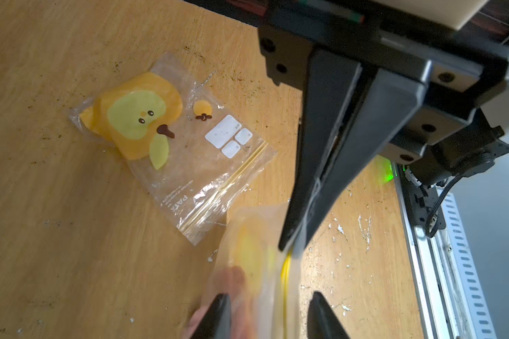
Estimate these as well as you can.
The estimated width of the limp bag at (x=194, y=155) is 20 cm.
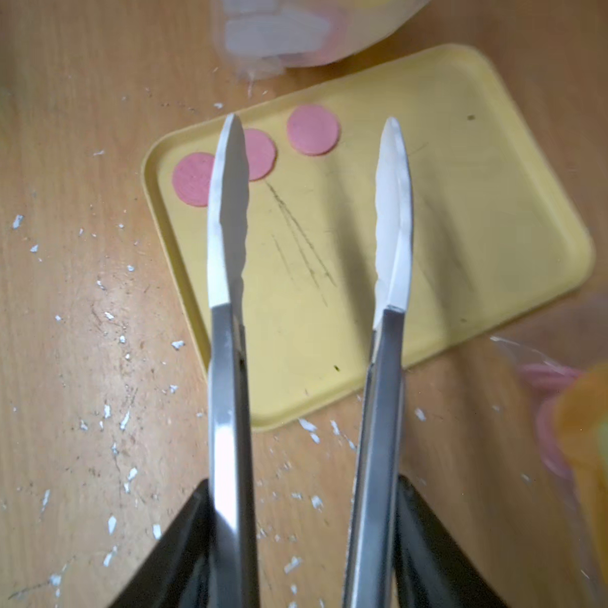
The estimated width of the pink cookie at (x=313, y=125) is 4 cm.
